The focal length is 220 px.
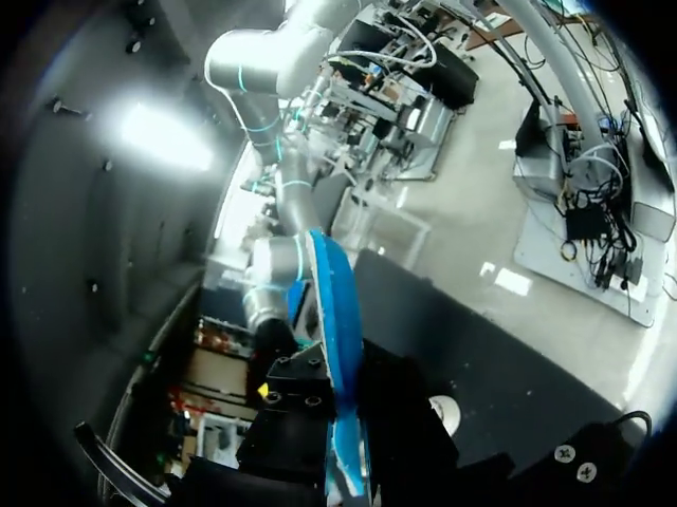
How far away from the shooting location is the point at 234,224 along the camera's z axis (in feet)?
14.340

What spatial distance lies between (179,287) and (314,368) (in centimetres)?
477.3

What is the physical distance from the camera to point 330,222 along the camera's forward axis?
1.338m

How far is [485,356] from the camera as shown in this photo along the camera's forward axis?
27.3cm

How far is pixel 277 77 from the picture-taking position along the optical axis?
222 mm

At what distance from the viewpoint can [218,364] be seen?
10.008 ft

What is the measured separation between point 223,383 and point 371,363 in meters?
3.648

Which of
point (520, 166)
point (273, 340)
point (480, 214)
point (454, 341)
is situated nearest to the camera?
point (454, 341)

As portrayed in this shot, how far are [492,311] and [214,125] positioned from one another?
177.00 inches

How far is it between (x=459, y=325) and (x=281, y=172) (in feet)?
1.727

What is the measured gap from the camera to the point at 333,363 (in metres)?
0.077

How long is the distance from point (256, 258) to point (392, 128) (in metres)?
2.103

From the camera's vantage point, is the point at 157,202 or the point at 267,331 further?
the point at 157,202

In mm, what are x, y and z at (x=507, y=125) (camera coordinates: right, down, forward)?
(1097, -912, 1002)

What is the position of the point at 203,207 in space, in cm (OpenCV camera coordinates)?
(-303.9, -112.6, 402.8)

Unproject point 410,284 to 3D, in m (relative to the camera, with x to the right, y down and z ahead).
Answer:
(0.153, 0.058, 0.502)

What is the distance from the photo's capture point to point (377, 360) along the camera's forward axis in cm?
9.2

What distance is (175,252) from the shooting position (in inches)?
140.73

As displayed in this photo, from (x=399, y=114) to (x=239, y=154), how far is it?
3629 mm

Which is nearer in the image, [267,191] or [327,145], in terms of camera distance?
[267,191]

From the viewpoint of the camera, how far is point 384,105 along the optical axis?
1.665 meters

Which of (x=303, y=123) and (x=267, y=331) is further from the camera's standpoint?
(x=303, y=123)

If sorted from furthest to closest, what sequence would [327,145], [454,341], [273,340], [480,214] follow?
[327,145] → [480,214] → [273,340] → [454,341]
